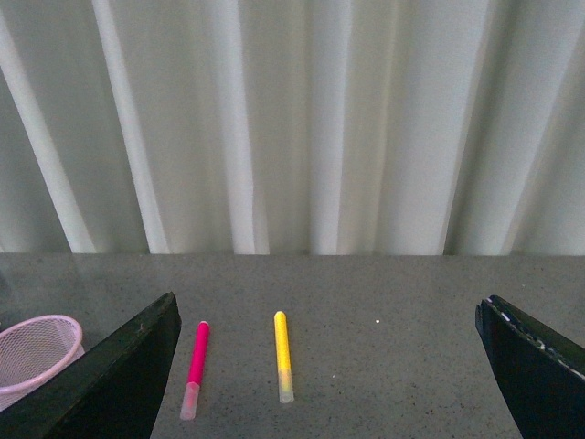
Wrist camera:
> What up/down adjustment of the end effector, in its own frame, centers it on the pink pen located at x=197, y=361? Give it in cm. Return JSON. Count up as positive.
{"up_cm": -29.0}
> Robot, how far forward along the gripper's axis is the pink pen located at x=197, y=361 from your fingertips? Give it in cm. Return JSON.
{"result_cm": 21.7}
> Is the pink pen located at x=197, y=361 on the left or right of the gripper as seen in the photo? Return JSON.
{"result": "left"}
